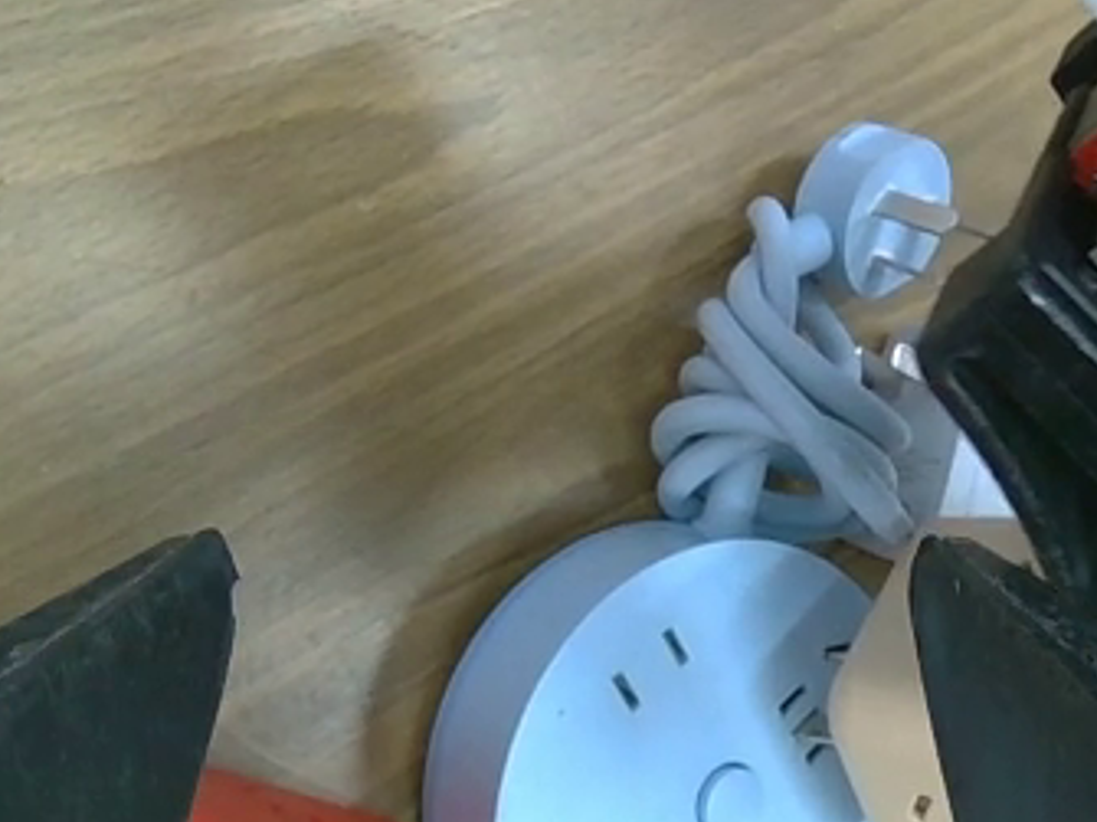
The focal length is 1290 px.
Query: Would pulling the plug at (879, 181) to the right bring it closer to the centre of the photo?
Result: no
Query: Does a band rising from the image's bottom edge touch the white power strip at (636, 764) before it touches the plug?
Result: yes
Query: If a sheet were pulled sideways across the picture so it covered the plug before the white power strip, which side would it come from, right or left?
Result: right
Query: If rows were numbered upward starting from the bottom edge, which of the white power strip or the plug would be in a lower-numbered row?
Result: the white power strip
